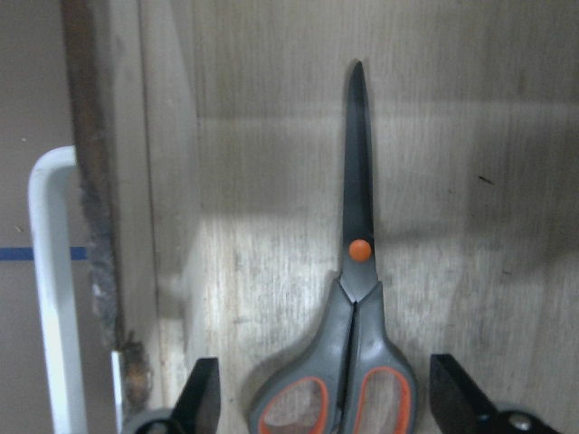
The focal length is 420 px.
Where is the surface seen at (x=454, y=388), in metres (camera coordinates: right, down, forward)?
(0.050, 0.051, 0.127)

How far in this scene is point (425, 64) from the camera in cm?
18.0

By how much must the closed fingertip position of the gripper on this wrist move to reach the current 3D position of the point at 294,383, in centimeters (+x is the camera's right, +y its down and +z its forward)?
(-1.0, 2.1, 3.9)

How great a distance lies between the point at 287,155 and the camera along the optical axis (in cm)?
18.6

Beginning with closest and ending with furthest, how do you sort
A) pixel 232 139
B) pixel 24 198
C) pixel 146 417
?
pixel 146 417, pixel 232 139, pixel 24 198

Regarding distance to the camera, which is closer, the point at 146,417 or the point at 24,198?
the point at 146,417

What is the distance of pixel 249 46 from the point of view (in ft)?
0.59

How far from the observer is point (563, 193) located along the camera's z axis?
188 mm

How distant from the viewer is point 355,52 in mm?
179

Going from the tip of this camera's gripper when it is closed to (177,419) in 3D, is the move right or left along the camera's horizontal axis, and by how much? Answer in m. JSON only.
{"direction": "left", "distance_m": 0.042}

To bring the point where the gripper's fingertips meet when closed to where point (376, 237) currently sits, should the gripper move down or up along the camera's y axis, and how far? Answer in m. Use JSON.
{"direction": "up", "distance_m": 0.049}

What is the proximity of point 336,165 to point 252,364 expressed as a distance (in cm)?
10.3

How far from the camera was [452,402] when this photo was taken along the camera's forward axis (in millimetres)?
128

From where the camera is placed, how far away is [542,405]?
205 millimetres

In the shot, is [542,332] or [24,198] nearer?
[542,332]

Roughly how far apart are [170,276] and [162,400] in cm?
4.7

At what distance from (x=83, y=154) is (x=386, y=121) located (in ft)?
0.40

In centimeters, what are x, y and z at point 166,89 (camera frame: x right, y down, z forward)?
(-4.4, -4.5, 14.7)

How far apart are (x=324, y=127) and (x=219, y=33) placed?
6.0 cm

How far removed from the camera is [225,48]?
179 mm

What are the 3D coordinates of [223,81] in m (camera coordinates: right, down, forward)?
(-0.029, -0.059, 0.181)

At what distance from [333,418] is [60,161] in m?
0.16

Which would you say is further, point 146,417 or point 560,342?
point 560,342

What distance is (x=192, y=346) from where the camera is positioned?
6.89 inches

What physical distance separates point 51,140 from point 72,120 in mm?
214

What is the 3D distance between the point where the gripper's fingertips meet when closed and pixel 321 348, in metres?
0.04

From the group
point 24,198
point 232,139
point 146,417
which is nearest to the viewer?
point 146,417
